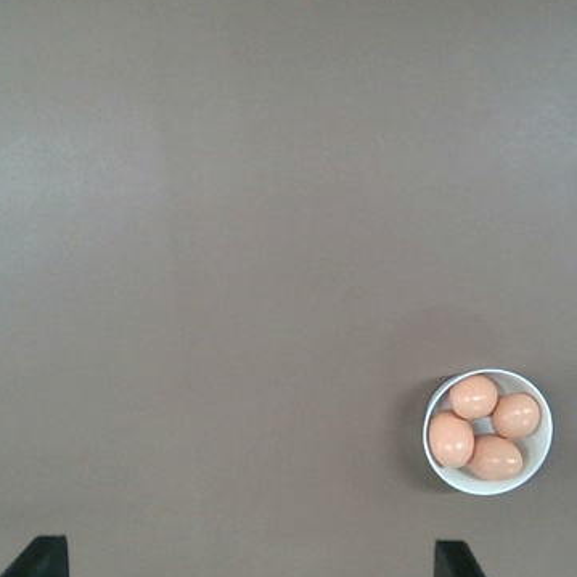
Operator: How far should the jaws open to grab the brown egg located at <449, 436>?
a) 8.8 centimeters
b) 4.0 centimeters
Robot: b
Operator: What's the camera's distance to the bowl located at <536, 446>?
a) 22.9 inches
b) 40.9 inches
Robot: a
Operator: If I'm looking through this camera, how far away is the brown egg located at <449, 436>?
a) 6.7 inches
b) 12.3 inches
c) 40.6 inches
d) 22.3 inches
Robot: d
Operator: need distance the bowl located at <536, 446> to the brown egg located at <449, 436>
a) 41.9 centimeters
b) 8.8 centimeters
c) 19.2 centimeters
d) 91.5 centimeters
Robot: b
